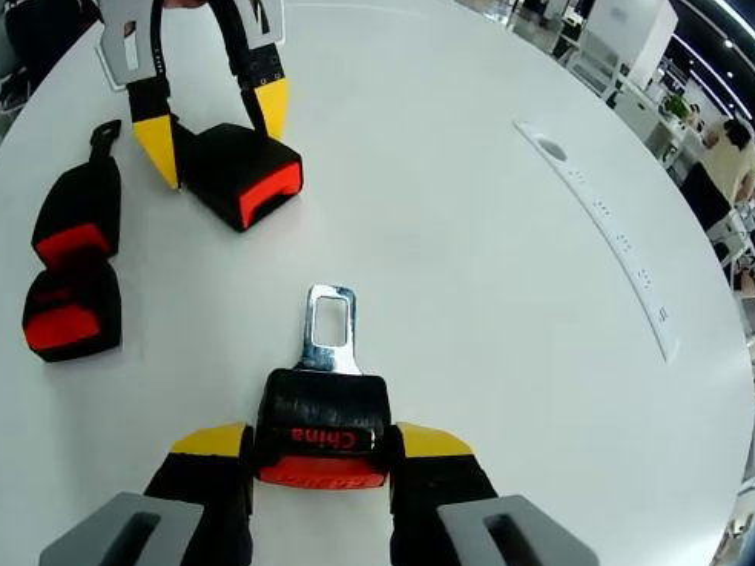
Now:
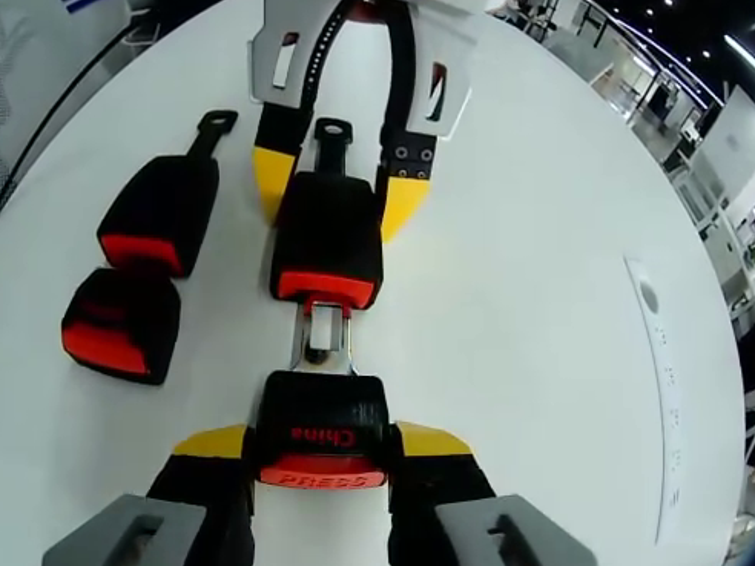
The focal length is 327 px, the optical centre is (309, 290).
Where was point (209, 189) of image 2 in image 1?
[114, 179]
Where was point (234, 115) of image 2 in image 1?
[117, 123]
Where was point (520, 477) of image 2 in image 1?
[477, 320]
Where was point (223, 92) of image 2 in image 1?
[103, 109]
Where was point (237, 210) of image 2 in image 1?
[141, 191]
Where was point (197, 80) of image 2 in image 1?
[78, 108]
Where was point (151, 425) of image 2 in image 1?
[122, 386]
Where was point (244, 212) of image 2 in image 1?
[148, 189]
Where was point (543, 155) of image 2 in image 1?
[407, 66]
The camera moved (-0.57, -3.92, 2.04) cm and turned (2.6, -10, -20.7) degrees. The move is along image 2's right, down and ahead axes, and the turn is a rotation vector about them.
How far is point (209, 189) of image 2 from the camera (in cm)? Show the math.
Match in image 1: (114, 179)
Lens distortion: too large to triangulate
Depth ≈ 16.8 cm
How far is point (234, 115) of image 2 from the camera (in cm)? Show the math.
Match in image 1: (117, 123)
Lens distortion: too large to triangulate
Depth ≈ 22.6 cm
